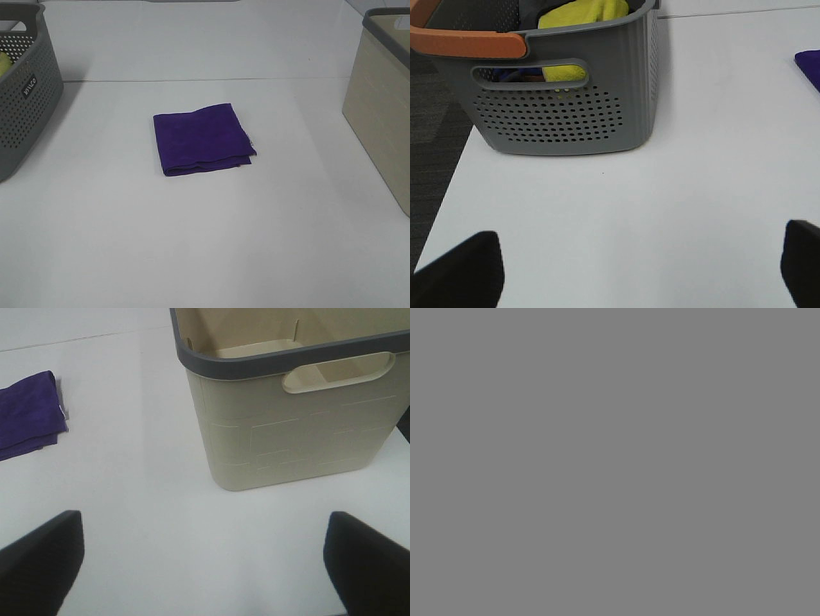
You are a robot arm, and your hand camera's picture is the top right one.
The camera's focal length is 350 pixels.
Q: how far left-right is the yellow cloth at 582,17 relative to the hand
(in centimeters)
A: 6.4 centimeters to the left, more or less.
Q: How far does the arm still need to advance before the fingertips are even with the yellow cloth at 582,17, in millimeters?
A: Around 374 millimeters to go.
